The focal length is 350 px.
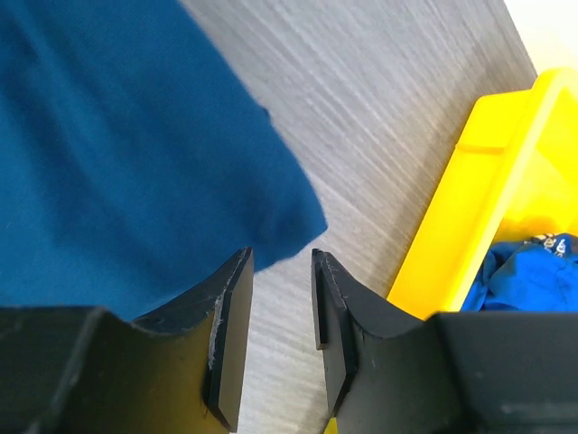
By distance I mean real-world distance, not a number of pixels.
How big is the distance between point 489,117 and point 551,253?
0.12 m

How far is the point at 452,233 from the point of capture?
246 mm

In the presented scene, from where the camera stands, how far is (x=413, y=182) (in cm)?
26.8

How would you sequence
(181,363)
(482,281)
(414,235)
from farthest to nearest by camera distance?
(482,281) > (414,235) > (181,363)

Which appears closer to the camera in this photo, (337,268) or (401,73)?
(337,268)

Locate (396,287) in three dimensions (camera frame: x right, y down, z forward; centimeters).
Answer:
(8.3, 5.5, 27.6)

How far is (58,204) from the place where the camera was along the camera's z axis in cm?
13.8

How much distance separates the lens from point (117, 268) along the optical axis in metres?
0.16

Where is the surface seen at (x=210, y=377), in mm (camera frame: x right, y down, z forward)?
(-16, 33, 73)

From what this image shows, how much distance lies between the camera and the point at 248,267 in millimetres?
129

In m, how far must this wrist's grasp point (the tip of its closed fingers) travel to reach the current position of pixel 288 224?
0.06

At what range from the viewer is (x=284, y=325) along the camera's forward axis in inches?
9.63

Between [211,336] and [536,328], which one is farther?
[211,336]

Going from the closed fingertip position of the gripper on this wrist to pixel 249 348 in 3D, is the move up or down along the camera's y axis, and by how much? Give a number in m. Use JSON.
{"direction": "down", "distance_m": 0.070}

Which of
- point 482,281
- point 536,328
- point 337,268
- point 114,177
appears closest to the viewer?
point 536,328

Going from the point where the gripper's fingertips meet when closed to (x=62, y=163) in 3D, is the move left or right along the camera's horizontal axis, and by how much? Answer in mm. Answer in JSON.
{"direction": "left", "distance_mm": 86}

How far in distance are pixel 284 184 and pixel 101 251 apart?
9.5 cm

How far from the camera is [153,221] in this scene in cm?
16.0

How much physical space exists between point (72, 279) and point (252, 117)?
0.11 m

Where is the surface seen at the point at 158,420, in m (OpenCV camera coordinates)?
(-0.020, 0.031, 0.052)

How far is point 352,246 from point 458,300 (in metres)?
0.08

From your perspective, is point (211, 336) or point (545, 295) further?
point (545, 295)

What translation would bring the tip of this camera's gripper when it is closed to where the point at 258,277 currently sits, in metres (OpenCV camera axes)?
(-0.017, 0.021, 0.077)

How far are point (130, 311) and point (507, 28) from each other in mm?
333

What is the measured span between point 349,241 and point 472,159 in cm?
10.8

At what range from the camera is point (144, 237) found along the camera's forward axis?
0.529 ft

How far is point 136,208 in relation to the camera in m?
0.15
